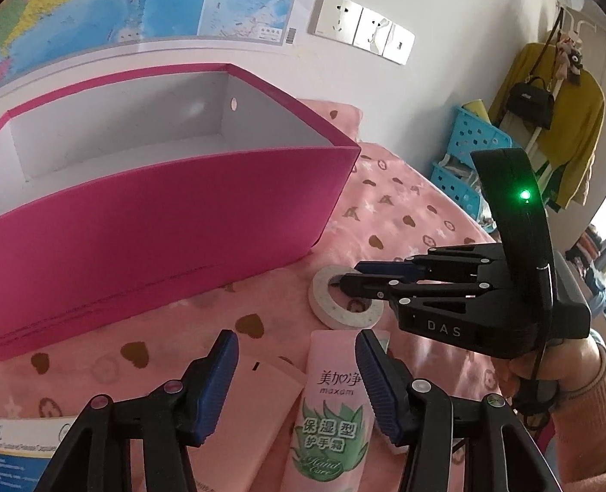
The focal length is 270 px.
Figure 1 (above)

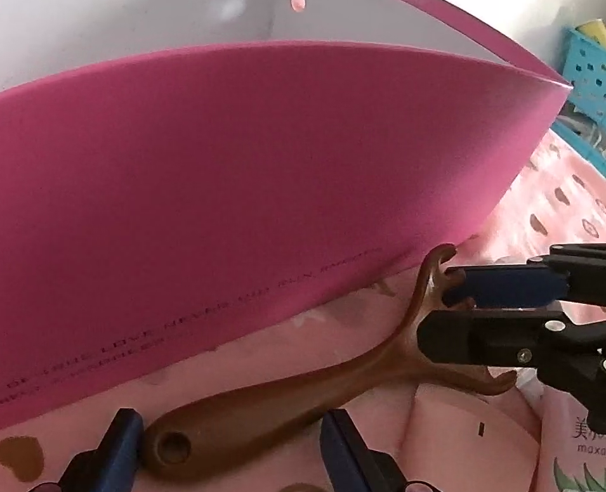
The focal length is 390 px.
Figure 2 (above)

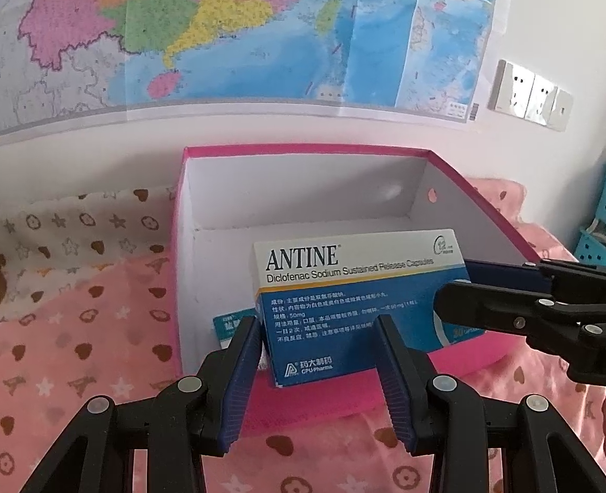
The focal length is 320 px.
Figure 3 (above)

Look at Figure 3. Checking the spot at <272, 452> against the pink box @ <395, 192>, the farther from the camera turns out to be the pink box @ <395, 192>.
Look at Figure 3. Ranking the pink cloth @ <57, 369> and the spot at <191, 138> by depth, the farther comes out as the spot at <191, 138>.
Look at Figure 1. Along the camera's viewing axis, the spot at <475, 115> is 0.608 metres out.
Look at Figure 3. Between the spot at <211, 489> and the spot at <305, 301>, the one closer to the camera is the spot at <305, 301>.
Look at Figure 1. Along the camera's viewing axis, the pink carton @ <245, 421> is 0.112 metres out.
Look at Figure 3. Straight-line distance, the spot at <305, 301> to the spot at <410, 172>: 0.311 metres.
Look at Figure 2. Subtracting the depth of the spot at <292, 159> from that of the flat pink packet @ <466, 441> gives 0.041 metres.
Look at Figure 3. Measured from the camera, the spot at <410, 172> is 0.380 metres away.
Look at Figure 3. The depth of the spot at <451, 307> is 0.125 metres.
